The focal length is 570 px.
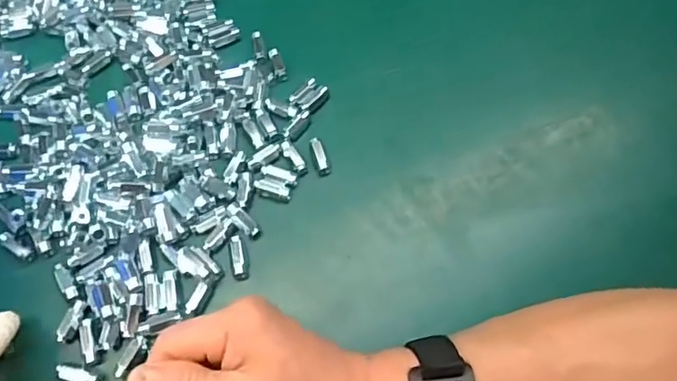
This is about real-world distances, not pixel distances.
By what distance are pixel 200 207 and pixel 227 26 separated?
0.567 ft

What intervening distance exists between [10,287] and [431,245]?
29.5 cm

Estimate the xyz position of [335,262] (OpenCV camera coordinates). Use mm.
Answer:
(-2, 50, 406)

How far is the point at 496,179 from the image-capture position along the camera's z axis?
426 millimetres

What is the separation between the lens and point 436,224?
1.336 feet

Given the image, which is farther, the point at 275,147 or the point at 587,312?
the point at 275,147

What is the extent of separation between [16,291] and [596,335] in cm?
37.1

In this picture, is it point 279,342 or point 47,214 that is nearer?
point 279,342

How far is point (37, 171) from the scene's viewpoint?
41.3 centimetres

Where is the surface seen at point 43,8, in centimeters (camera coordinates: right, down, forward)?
(-26.0, -16.1, 48.4)

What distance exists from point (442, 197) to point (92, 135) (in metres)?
0.266

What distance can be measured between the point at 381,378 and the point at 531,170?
207 mm

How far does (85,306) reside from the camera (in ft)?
1.267

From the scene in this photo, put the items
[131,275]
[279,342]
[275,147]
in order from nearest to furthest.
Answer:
[279,342] → [131,275] → [275,147]

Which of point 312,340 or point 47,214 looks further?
point 47,214

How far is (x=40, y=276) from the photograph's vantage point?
39.7 centimetres

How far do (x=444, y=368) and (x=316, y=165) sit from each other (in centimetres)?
18.1

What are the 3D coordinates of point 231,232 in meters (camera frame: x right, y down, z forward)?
(-0.076, 0.029, 0.406)

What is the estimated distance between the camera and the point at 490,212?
415mm

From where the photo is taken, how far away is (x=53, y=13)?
479 mm

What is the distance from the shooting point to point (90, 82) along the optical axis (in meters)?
0.458

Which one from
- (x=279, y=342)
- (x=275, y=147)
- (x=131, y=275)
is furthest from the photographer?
(x=275, y=147)

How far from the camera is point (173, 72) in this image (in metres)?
0.459
